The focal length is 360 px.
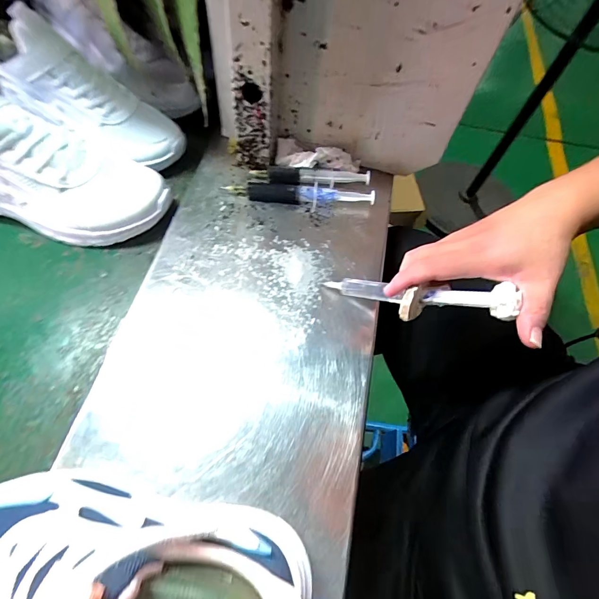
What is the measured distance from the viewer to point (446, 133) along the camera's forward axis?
1.301ft

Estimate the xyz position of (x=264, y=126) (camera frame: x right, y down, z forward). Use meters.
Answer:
(-0.038, -0.189, 0.394)

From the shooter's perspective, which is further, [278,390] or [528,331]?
[278,390]

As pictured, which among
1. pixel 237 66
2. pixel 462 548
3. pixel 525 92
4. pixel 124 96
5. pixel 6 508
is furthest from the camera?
pixel 525 92

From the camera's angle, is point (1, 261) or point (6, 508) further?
point (1, 261)

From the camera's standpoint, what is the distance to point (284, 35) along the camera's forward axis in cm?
33.7

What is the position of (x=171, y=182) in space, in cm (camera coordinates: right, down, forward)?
(-16.4, -15.0, 46.4)

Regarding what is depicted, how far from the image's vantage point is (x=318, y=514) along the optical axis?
0.284 meters

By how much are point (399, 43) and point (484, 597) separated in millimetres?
456

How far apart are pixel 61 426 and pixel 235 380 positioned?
16.1 centimetres

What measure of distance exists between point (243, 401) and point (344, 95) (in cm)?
32.6

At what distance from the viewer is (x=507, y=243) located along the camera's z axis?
287mm

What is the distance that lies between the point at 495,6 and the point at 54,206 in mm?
441

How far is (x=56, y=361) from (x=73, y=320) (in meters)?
0.043

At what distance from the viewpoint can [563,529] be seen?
0.215m

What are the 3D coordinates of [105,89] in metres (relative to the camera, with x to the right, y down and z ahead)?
(-0.221, -0.240, 0.413)

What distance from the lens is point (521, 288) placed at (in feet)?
0.914

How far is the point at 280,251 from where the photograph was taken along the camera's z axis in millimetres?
394

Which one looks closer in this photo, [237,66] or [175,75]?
[237,66]

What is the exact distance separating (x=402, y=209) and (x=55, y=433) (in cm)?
118.2

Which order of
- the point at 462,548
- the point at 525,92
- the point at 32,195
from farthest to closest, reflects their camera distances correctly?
the point at 525,92
the point at 32,195
the point at 462,548

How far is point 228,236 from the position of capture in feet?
1.303

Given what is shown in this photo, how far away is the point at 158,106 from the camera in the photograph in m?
0.461
